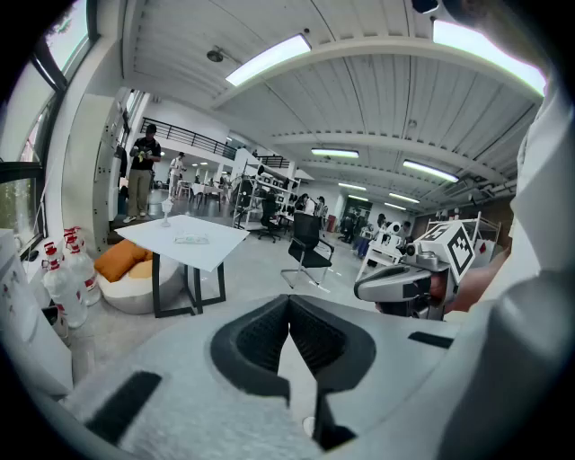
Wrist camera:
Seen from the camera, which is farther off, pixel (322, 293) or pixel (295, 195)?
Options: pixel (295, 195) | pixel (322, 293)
pixel (295, 195)
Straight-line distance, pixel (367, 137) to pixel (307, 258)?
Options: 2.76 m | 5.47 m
2.76 m
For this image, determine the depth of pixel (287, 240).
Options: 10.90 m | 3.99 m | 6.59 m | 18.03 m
3.99 m
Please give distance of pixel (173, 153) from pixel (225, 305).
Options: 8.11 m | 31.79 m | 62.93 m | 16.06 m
8.11 m
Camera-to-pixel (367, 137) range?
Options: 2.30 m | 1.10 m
2.30 m
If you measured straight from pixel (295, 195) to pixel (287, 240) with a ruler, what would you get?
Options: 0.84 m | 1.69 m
1.69 m
